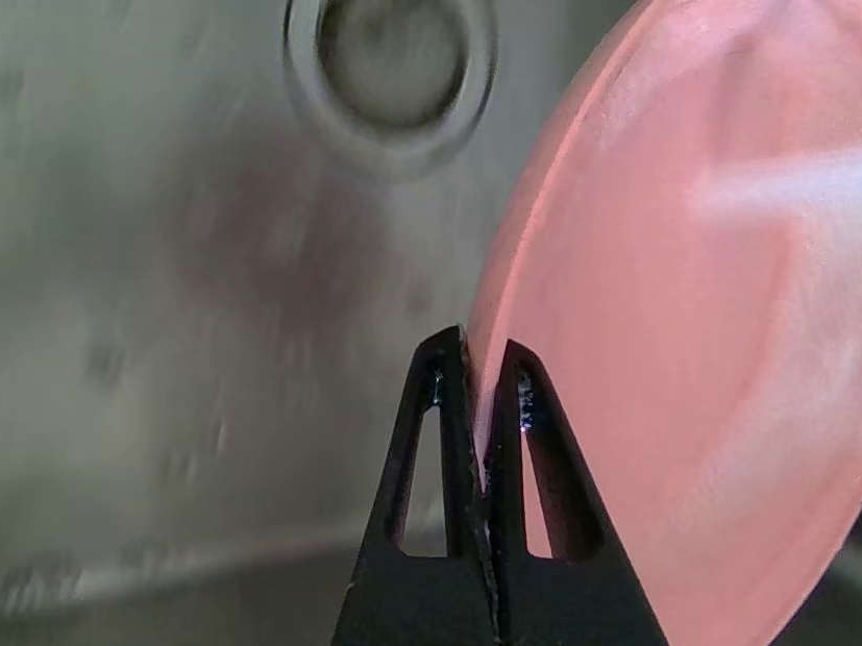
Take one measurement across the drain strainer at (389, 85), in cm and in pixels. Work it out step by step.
Physical span ≈ 10.5 cm
Edges: (292, 85), (489, 85)
Apparent span = 489 - 292 = 197 px
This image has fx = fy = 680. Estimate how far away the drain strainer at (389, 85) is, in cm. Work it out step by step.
Distance = focal length * physical span / apparent span = 680 * 10.5 / 197 = 36.2 cm
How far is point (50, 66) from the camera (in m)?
0.290
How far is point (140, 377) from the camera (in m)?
0.332
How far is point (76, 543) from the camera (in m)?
0.325
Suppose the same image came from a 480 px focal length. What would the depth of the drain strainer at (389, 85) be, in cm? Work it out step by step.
Distance = focal length * physical span / apparent span = 480 * 10.5 / 197 = 25.6 cm
